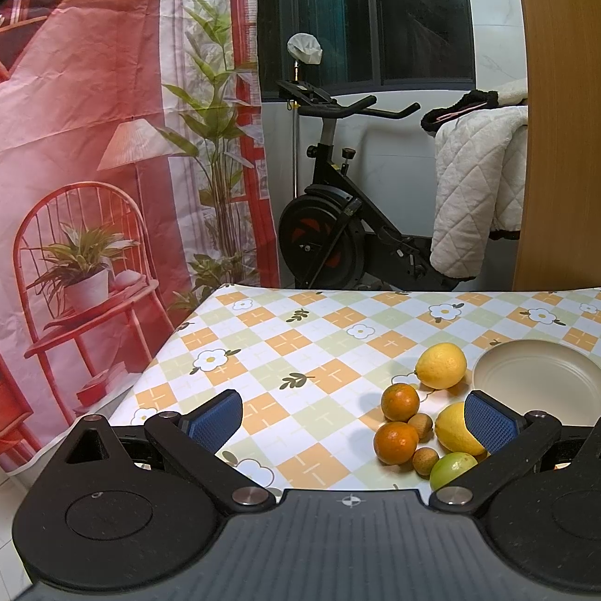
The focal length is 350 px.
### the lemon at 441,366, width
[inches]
Looks like 2.5 inches.

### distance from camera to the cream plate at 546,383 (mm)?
The camera is 399 millimetres from the cream plate at 546,383.

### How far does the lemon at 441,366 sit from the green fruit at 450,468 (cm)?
Estimated: 14.7 centimetres.

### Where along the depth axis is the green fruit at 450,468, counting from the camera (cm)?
Approximately 27.0 centimetres.

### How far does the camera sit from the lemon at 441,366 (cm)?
It's 39.8 centimetres away.

